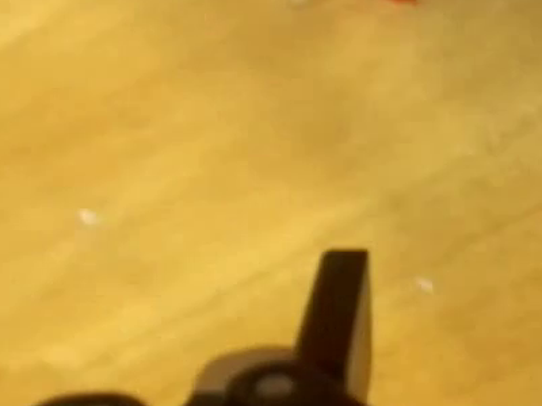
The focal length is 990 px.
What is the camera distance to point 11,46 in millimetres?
244

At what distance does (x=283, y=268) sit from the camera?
27.0 cm

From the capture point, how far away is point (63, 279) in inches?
11.09

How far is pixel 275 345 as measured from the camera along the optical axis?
0.286m

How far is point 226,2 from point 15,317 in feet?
0.377

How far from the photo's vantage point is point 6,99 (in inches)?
9.93

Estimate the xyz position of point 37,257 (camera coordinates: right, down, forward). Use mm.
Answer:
(-60, 14, 279)

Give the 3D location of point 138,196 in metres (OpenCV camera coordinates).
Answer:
(-0.032, -0.002, 0.263)

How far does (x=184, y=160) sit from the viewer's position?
255mm

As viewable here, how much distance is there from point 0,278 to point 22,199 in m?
0.028

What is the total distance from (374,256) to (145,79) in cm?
7.4

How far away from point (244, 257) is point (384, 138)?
5.3cm

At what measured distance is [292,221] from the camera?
26.1 centimetres

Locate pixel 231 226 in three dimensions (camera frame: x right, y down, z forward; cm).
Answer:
(-1.0, 0.6, 26.4)

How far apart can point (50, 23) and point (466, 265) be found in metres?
0.118

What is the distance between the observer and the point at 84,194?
0.264m

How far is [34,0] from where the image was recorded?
23.6 cm
